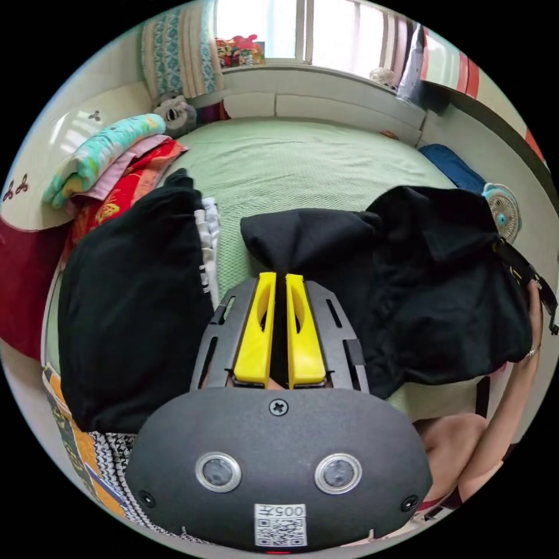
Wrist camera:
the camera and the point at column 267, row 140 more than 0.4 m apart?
yes
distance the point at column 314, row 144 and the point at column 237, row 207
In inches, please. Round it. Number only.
28
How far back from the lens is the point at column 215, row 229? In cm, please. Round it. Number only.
34
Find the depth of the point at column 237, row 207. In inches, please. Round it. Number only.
18
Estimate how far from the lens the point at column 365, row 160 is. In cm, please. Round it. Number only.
68
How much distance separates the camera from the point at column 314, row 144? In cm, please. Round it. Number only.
74
